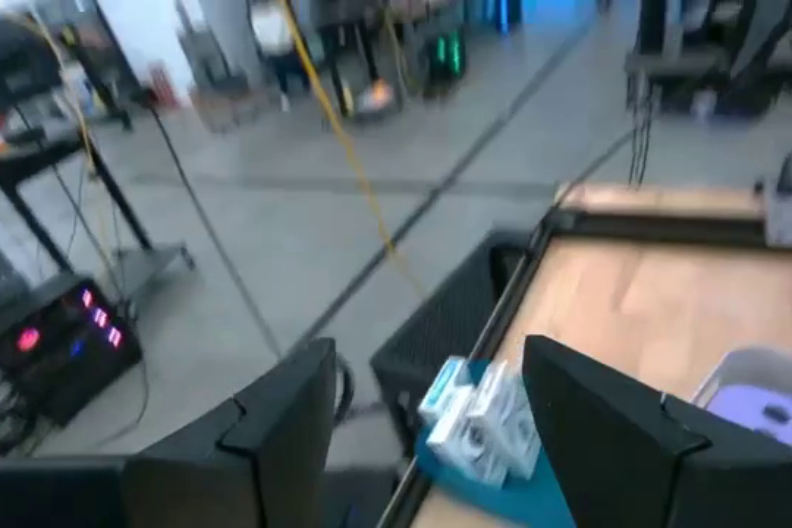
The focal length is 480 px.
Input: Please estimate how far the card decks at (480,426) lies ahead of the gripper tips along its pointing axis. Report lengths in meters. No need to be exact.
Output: 0.26 meters
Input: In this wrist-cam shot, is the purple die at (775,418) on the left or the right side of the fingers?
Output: right
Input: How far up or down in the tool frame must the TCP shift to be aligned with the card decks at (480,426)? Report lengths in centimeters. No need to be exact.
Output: down by 23 centimeters
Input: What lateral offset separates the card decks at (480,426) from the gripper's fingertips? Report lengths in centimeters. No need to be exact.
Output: right by 8 centimeters
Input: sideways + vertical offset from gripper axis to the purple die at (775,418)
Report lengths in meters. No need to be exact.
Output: right by 0.29 meters, down by 0.18 meters
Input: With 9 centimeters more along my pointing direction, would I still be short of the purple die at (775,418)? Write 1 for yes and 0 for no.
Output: 1
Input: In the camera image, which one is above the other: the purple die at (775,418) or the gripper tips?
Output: the gripper tips
